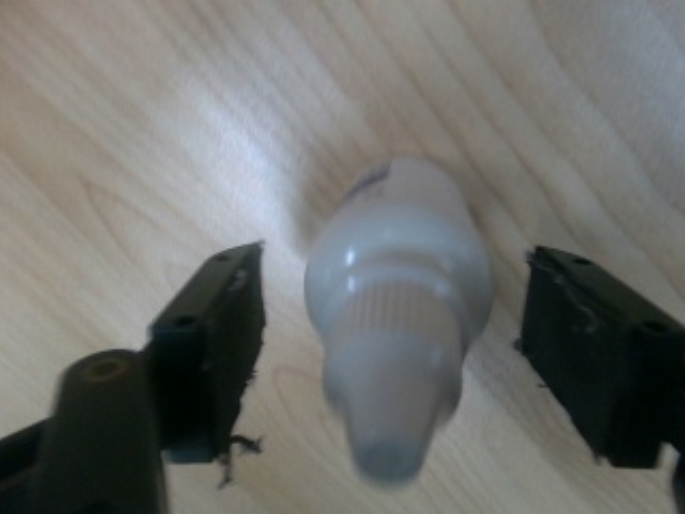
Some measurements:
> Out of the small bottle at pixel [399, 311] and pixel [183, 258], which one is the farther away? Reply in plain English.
Ranking the small bottle at pixel [399, 311] and pixel [183, 258] by depth, the farther comes out as pixel [183, 258].
